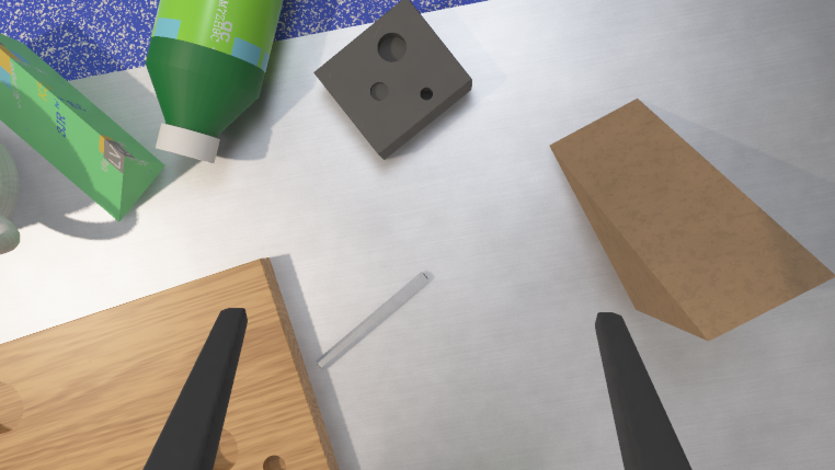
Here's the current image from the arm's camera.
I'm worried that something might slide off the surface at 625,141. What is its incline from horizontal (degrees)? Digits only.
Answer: 50
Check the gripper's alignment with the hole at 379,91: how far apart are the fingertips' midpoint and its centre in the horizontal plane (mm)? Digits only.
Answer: 97
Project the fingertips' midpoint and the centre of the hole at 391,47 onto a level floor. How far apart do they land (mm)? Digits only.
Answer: 116
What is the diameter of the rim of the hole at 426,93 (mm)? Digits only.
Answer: 7
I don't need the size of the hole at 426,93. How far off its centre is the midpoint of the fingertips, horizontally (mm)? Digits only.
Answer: 89
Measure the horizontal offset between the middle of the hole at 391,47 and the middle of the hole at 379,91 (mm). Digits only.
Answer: 23
